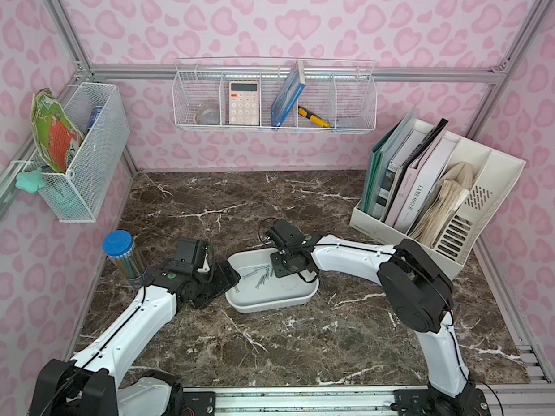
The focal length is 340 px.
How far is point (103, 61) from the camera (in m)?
0.96
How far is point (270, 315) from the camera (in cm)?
89.2
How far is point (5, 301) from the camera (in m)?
0.71
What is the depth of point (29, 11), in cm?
76.8
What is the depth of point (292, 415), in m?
0.75
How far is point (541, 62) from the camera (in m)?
0.87
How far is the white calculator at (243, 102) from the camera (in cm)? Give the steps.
Edges: (243, 80), (243, 125)
Actual size ≈ 12.7 cm
Size in the image = 125 - 80 = 45 px
Depth = focal length × actual size / size in the image = 340 × 12.7 / 45 = 96.0 cm
